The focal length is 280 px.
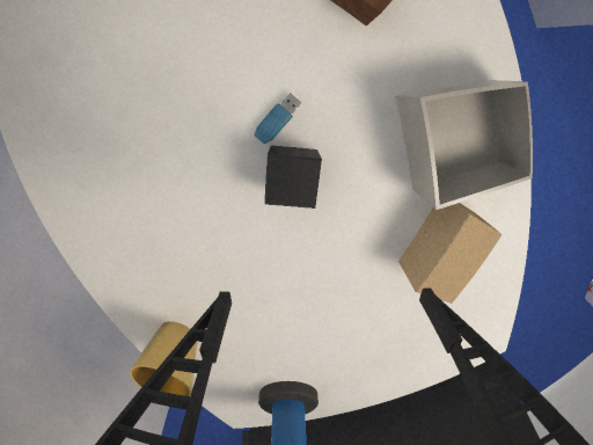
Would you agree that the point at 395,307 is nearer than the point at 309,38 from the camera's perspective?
No

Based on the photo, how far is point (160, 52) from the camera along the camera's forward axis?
171 mm

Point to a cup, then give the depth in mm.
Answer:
[159, 352], 239 mm

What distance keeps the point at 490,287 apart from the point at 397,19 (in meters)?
0.317

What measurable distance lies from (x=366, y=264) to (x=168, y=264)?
0.197 meters

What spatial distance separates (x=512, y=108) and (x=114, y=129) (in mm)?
342

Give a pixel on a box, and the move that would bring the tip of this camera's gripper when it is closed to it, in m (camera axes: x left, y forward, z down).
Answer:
[448,250], offset (-0.106, 0.070, -0.013)

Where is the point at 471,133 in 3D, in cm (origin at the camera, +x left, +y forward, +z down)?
(-15.5, 20.0, -7.8)

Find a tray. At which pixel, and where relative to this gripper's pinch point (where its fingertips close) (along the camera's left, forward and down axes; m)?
[467,139], offset (-0.134, 0.076, -0.109)

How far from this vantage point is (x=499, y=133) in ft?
0.648

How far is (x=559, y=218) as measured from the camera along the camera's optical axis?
113.2 cm

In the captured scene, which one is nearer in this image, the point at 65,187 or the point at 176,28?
the point at 176,28

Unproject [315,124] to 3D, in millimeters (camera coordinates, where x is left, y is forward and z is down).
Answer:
(-15, 202, -75)

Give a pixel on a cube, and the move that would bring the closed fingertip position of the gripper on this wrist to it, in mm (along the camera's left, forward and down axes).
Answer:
(292, 176), offset (18, 56, -67)

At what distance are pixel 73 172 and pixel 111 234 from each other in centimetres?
7.7

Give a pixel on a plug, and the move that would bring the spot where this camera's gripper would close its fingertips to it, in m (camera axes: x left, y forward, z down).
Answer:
(277, 118), offset (0.030, 0.066, -0.112)

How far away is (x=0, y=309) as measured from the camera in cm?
24.2

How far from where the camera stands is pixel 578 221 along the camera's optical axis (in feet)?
3.765

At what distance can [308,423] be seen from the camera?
0.477 metres

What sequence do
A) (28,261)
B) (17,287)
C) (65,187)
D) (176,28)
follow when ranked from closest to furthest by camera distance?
(176,28)
(65,187)
(17,287)
(28,261)

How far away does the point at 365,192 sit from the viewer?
22.7 centimetres

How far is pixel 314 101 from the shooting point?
19.4cm
